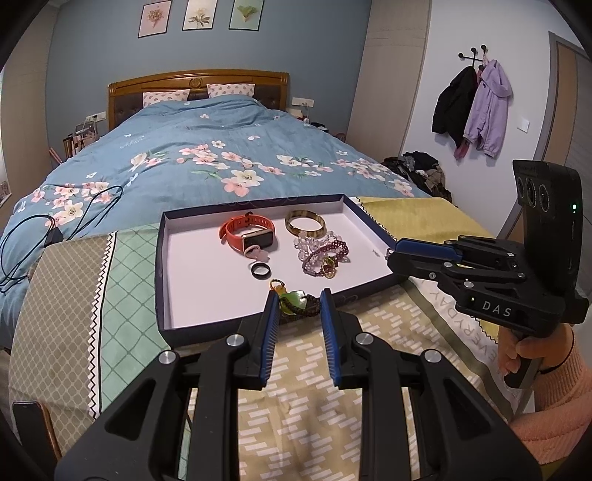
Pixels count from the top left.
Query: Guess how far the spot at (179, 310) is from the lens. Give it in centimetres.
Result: Maybe 19.9 cm.
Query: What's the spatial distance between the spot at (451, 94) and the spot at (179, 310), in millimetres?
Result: Roughly 1954 mm.
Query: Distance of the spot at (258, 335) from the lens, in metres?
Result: Estimated at 0.085 m.
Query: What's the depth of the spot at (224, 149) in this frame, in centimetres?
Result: 81.2 cm, roughly.
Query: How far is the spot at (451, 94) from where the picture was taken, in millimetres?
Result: Approximately 1158 mm.
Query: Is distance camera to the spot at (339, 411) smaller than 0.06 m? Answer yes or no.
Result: no
